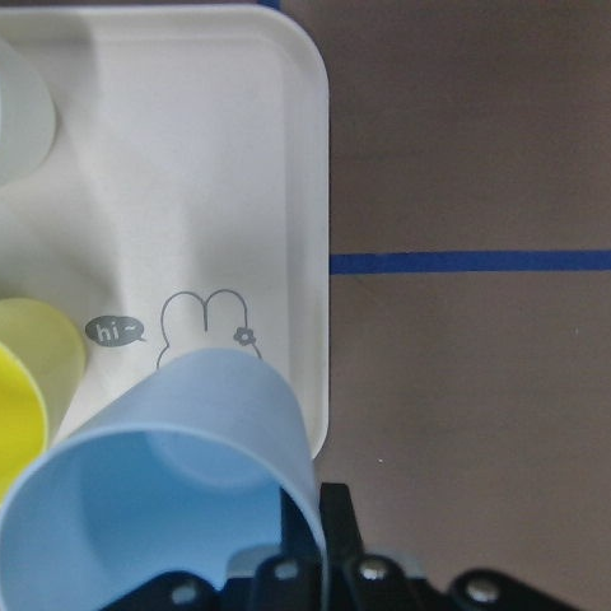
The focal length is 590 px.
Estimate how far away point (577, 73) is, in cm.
26.7
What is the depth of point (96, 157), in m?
0.269
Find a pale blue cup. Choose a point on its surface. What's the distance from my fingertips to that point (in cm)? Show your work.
Where the fingertips would meet: pixel (322, 519), depth: about 16.0 cm
Pale blue cup: pixel (167, 483), depth: about 20.5 cm
Forward = object depth - fingertip depth = 20.5 - 16.0 = 4.5 cm
Right of the fingertips: about -5.0 cm
Down from the fingertips: about 0.3 cm
Total distance = sqrt(forward^2 + right^2 + down^2) = sqrt(4.5^2 + (-5.0)^2 + 0.3^2) = 6.7 cm
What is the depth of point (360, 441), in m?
0.311
